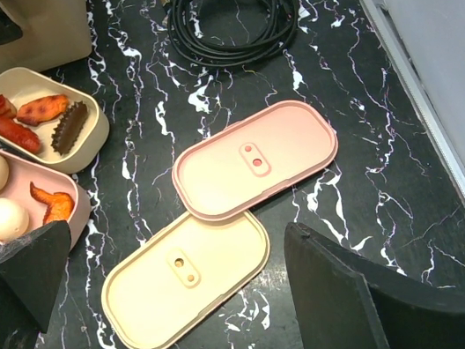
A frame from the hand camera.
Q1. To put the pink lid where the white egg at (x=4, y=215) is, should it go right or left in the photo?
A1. left

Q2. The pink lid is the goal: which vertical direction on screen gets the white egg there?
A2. up

